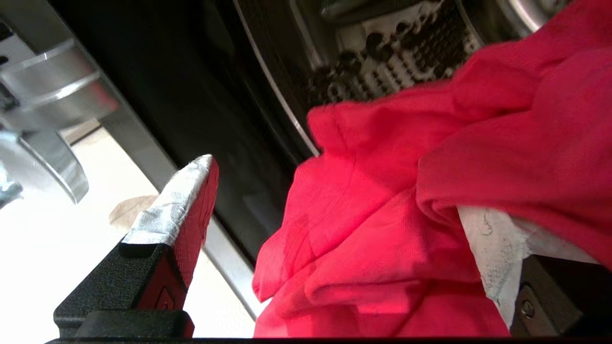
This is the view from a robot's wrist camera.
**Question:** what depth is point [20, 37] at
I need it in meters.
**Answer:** 0.193m

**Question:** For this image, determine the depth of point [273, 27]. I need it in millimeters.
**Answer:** 233mm

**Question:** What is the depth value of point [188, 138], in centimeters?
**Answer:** 21.9cm

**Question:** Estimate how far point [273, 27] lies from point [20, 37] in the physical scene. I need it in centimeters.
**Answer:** 16.3cm

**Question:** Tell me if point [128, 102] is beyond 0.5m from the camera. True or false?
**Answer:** false

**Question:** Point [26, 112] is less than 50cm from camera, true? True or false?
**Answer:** true

